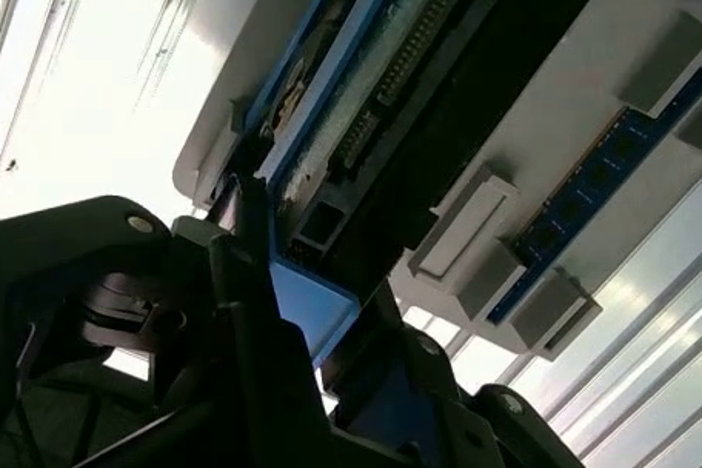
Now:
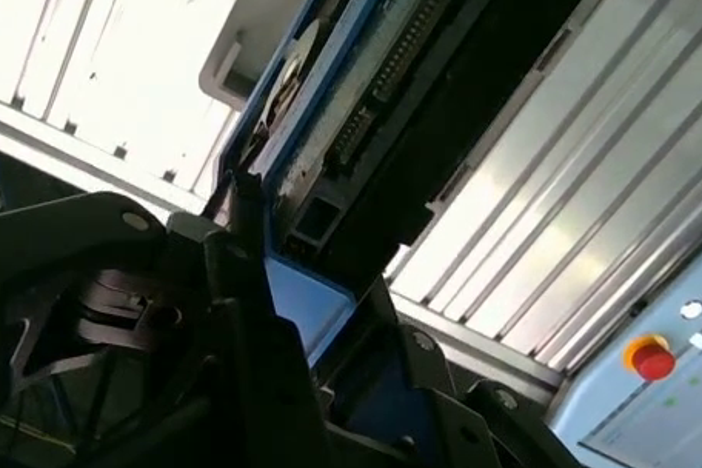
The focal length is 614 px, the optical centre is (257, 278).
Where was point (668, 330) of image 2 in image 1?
out of view
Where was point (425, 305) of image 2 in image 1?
hidden
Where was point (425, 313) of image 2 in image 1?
out of view
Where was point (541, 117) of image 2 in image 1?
[696, 222]
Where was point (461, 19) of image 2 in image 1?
moved
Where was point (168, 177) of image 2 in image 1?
hidden
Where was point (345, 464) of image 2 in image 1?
on the gripper
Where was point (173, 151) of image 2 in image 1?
hidden
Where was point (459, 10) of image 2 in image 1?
moved
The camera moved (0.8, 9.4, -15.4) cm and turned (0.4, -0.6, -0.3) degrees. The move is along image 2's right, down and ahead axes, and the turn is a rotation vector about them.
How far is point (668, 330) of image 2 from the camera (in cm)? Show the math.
In image 1: out of view, so can't triangulate
Depth by eye: about 49.7 cm
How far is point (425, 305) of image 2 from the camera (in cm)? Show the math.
In image 1: hidden, so can't triangulate
Depth by eye: about 52.5 cm
